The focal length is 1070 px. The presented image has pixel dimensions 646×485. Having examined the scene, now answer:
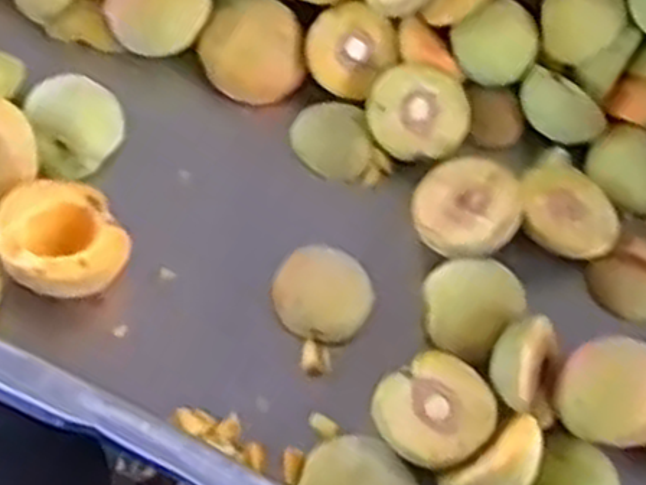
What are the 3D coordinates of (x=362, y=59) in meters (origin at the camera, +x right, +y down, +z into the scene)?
(0.024, -0.112, 0.654)

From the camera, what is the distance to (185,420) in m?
0.536

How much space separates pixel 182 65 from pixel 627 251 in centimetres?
29.1

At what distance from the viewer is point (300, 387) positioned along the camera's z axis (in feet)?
1.856

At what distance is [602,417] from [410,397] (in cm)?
9.6

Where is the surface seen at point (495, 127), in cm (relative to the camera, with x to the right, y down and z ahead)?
(10.9, -7.2, 67.0)

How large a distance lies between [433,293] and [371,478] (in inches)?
4.80

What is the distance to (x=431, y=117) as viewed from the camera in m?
0.635

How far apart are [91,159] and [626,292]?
1.041 ft

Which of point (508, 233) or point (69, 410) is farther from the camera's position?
point (508, 233)

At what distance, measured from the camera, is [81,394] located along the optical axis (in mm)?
494

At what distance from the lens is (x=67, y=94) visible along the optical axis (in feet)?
1.997

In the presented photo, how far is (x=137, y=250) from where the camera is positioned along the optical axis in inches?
23.62

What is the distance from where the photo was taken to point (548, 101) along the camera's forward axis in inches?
25.69

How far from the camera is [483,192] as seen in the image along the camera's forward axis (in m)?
0.606

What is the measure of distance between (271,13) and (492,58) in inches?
5.51

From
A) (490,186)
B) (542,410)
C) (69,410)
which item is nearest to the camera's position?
(69,410)

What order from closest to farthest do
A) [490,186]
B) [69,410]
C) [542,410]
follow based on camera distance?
[69,410]
[542,410]
[490,186]

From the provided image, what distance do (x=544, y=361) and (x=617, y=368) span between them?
0.039 metres

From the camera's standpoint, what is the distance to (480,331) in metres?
0.570

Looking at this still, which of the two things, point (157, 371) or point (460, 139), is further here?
point (460, 139)

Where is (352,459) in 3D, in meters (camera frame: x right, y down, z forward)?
(0.014, 0.106, 0.518)

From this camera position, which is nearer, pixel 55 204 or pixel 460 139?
pixel 55 204
